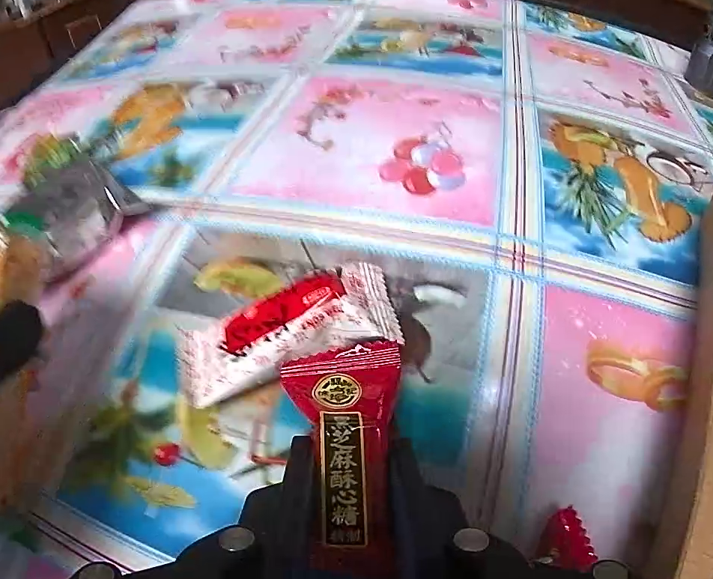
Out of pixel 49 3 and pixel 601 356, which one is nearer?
pixel 601 356

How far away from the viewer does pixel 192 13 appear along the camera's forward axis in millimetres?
406

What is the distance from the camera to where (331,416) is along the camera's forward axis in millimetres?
116

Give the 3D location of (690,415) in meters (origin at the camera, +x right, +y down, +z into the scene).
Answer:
(0.110, 0.038, 0.118)

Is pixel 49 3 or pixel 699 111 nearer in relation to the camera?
pixel 699 111

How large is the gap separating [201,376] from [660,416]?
6.15 inches

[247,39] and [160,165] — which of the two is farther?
[247,39]

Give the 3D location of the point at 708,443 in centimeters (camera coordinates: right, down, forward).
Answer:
(9.7, 3.9, 9.4)

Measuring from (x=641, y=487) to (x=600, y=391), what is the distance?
37mm

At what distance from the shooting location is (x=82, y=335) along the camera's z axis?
0.163m

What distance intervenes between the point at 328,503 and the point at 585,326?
0.369 ft

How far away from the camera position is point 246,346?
13.7cm

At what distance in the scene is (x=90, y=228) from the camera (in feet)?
0.594

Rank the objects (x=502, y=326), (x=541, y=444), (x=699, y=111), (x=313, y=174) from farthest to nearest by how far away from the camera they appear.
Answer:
(x=699, y=111)
(x=313, y=174)
(x=502, y=326)
(x=541, y=444)

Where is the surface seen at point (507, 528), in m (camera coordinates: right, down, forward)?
(0.044, 0.067, 0.113)

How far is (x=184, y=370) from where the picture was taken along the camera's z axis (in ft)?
0.464

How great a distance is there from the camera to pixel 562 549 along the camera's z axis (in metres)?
0.099

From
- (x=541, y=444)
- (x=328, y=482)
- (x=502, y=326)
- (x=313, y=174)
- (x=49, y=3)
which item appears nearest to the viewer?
(x=328, y=482)

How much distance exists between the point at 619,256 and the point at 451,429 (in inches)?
4.37

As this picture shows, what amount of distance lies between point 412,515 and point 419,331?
7.9 cm

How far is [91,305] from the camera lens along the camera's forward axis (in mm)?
172

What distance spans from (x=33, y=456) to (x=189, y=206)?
13.1 centimetres

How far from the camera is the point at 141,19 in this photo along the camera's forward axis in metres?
0.421
